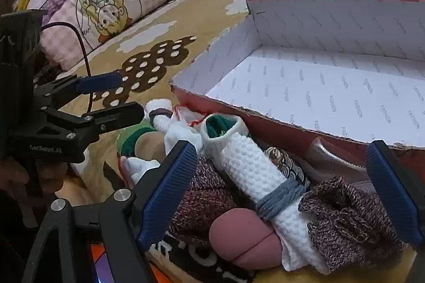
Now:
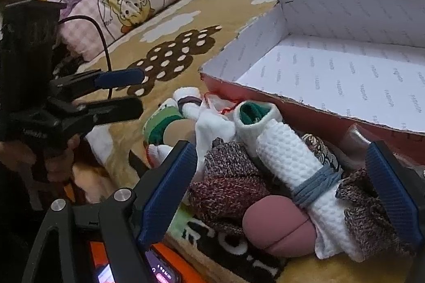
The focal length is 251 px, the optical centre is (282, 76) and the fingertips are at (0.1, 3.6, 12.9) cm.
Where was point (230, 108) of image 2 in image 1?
[198, 120]
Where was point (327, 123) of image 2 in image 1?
[291, 137]
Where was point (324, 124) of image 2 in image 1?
[288, 138]
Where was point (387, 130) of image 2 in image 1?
[351, 143]
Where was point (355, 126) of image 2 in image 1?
[318, 139]
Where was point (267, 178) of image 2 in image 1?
[234, 190]
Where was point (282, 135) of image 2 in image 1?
[245, 149]
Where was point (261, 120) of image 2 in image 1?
[226, 133]
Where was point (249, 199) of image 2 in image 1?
[214, 212]
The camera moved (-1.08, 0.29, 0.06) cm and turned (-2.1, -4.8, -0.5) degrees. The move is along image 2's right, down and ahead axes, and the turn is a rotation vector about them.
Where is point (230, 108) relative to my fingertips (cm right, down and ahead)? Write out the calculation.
Match in image 1: (198, 120)
Lens distortion: small
Corrected for the turn = (198, 120) rotated by (2.1, 4.8, 0.5) degrees = (221, 109)
Shift in x = 221 - 230 = -9 px, too small to triangulate
Estimated depth ≈ 24.5 cm
Right of the camera = (x - centre x) · depth / focal length = (230 - 282) · 24.5 / 251 = -5.1 cm
Down from the camera = (y - centre y) · depth / focal length = (108 - 76) · 24.5 / 251 = 3.1 cm
From the fingertips = (right, down, depth) - fingertips = (-5.1, 3.1, 24.5) - (0.1, 3.6, 12.9) = (-5.2, -0.5, 11.6) cm
Between the fingers? no
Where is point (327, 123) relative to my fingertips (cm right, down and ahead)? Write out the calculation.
Match in image 1: (291, 137)
Lens distortion: too large to triangulate
Estimated depth ≈ 17.3 cm
Right of the camera ≈ 3.2 cm
Down from the camera ≈ 3.4 cm
From the fingertips = (right, down, depth) - fingertips = (3.2, 3.4, 17.3) - (0.1, 3.6, 12.9) = (3.1, -0.2, 4.4) cm
Between the fingers? no
